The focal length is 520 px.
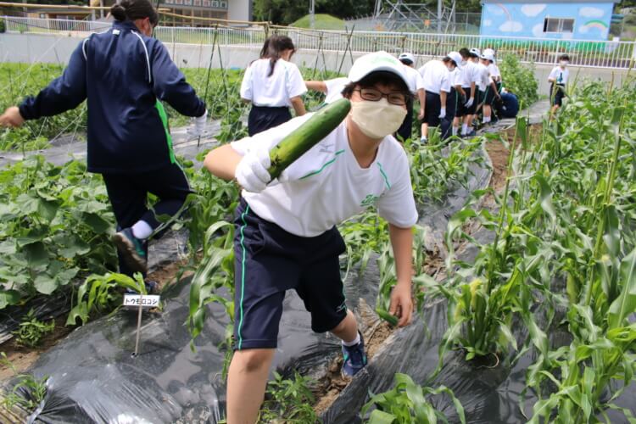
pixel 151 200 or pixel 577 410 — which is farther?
pixel 151 200

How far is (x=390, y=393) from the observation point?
1.88 metres

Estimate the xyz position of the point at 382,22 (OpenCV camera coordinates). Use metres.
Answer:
(4.34, -12.85, 35.31)

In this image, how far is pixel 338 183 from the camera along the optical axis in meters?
1.79

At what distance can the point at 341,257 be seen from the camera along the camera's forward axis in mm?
3281

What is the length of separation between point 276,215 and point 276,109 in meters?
3.11

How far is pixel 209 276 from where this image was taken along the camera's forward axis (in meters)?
2.31

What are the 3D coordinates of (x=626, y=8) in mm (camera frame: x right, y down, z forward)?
(23280, -15338, 39344)

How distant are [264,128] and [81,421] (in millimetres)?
3222

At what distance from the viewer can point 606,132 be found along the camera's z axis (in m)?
3.60

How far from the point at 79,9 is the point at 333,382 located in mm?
4623

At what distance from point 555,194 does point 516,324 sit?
3.19ft

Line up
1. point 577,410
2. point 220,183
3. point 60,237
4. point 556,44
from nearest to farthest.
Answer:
point 577,410 → point 60,237 → point 220,183 → point 556,44

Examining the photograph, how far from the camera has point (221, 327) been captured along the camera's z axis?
262cm

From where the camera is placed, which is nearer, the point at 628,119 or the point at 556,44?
the point at 628,119

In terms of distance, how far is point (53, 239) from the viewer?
2871 millimetres

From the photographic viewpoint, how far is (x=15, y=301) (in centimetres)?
261

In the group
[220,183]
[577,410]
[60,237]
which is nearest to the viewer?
[577,410]

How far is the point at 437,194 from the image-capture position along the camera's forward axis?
4738 millimetres

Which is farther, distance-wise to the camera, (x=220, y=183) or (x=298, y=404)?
(x=220, y=183)

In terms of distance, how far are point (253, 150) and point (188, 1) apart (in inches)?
1739

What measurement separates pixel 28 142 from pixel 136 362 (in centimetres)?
528

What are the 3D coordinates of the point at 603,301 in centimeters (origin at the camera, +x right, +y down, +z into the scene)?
(121, 38, 221)
